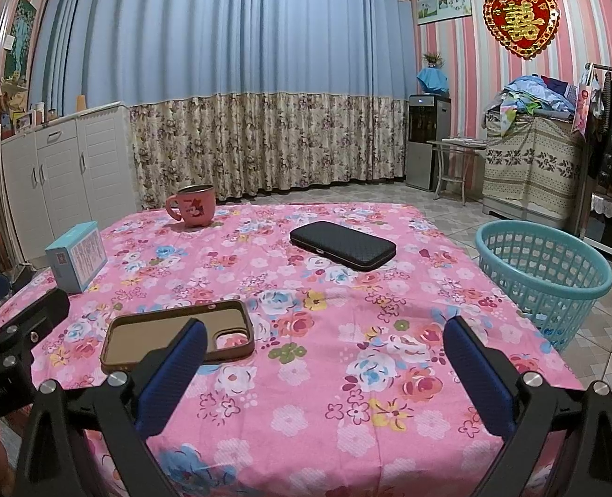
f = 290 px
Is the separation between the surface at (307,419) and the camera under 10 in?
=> Yes
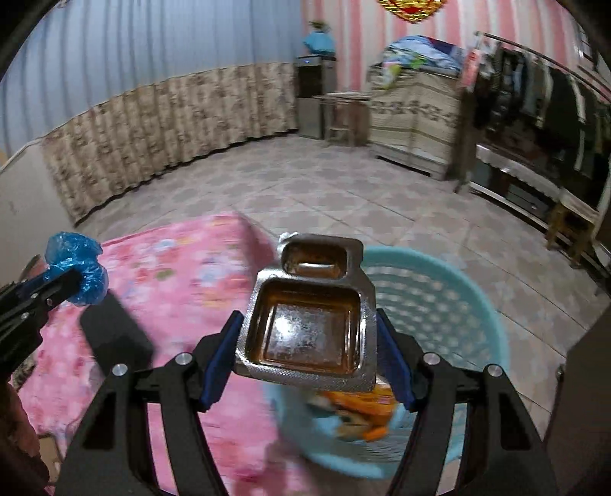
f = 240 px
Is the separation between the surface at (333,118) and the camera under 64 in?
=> No
